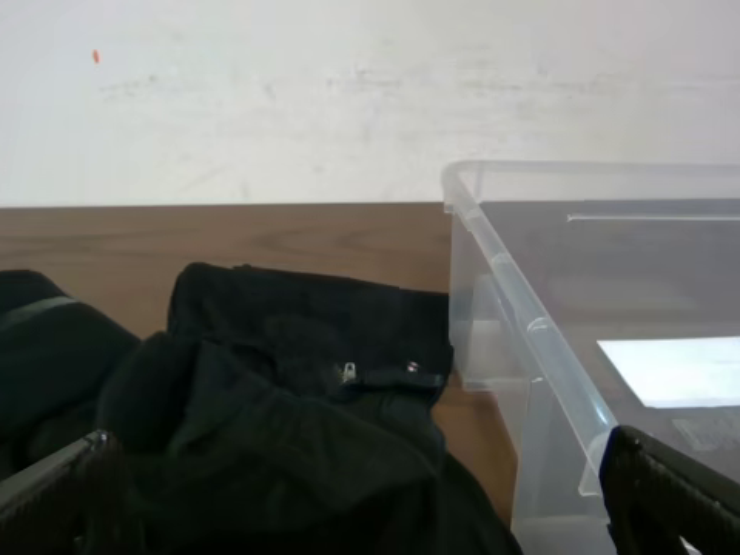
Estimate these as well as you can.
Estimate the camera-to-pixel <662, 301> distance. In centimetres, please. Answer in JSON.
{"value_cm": 40}
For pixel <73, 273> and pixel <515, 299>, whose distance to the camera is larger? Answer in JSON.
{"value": "pixel <73, 273>"}
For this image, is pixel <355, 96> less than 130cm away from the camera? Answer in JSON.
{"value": true}
